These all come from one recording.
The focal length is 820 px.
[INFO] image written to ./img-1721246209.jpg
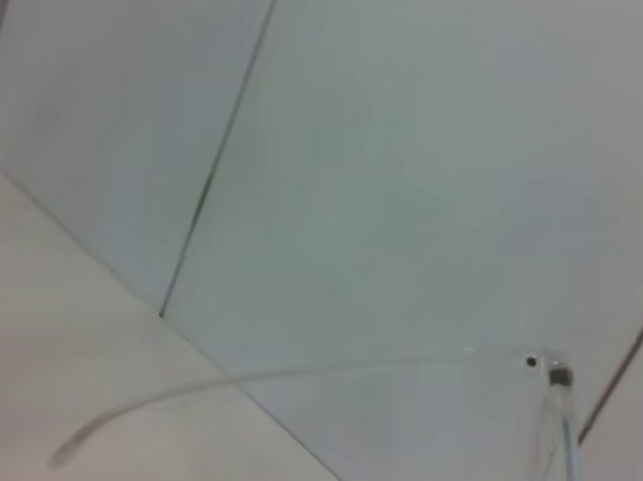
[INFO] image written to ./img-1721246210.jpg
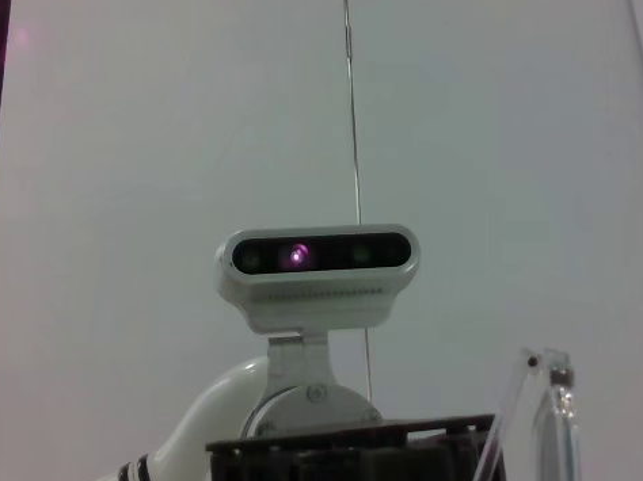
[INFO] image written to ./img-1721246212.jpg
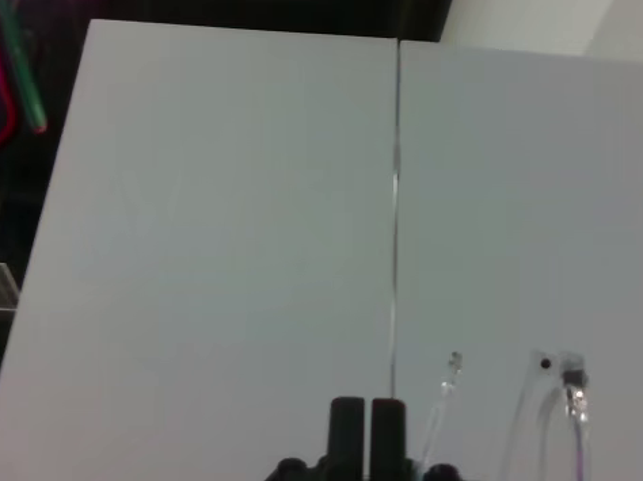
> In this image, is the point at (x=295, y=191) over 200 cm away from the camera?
no
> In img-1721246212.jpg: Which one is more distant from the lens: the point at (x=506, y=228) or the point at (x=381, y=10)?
That's the point at (x=381, y=10).
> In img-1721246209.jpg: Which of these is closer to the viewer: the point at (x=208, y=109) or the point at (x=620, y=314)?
Pretty sure it's the point at (x=620, y=314).
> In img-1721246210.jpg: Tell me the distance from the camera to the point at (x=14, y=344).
Its depth is about 82.0 cm.
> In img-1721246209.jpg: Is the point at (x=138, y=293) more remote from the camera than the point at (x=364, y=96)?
yes
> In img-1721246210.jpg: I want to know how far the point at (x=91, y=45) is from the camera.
93.4 cm.
